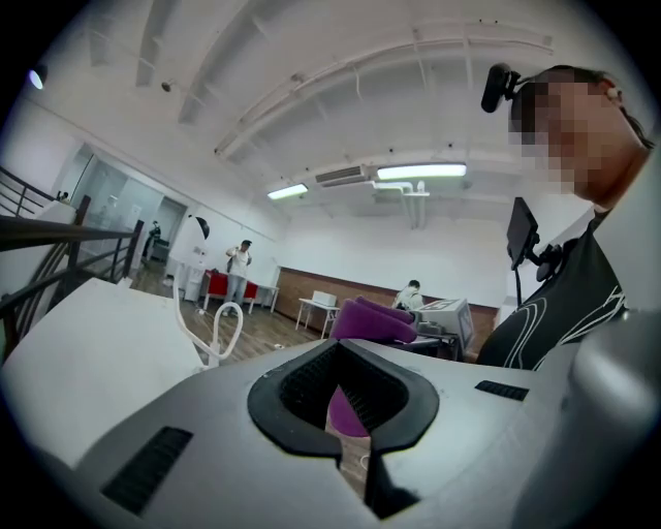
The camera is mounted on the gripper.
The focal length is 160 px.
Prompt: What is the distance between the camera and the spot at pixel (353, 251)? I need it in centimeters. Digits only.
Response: 397.4

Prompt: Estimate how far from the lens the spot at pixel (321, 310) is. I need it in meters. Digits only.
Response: 4.038

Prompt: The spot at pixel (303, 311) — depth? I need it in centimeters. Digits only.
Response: 428.9

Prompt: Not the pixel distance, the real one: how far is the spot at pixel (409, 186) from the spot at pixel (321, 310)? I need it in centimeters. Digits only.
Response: 347.7

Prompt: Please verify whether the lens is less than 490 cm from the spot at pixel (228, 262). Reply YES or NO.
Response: YES

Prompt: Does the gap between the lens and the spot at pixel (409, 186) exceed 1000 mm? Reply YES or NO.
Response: YES

